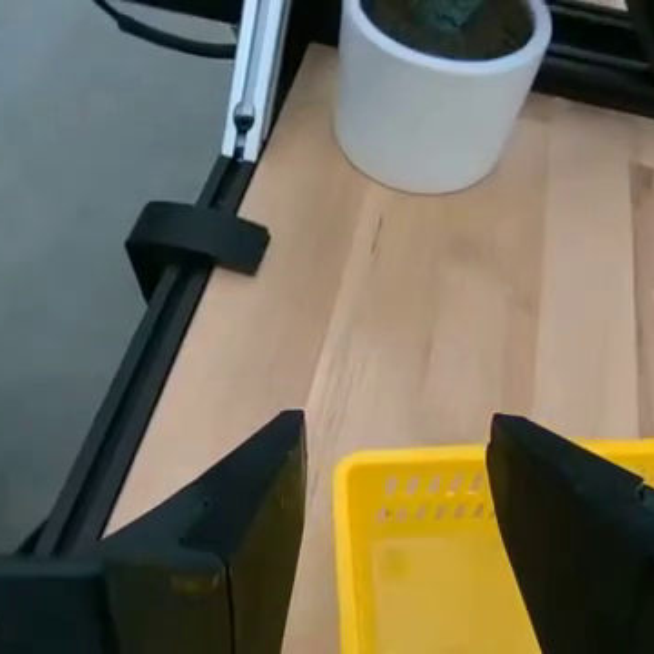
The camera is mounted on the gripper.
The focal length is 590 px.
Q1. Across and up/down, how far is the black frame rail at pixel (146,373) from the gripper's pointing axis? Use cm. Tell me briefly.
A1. Shift 9.2 cm left and 4.4 cm down.

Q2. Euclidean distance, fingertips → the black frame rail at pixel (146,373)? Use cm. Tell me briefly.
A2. Roughly 15.8 cm.

